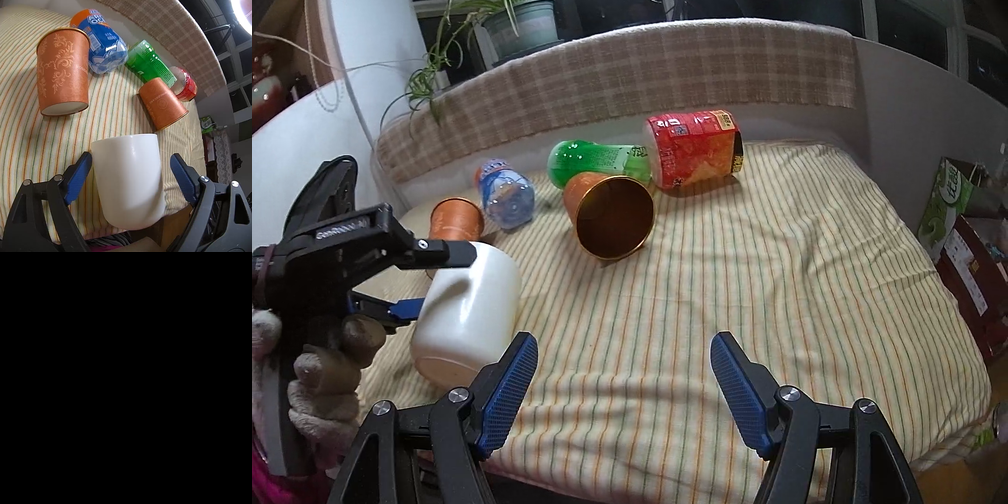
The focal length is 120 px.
camera depth of the white cup located at 129,174 - 9.3 centimetres
camera range to the blue bottle located at 100,40 - 13.1 centimetres
the green bottle located at 148,63 depth value - 21.1 centimetres
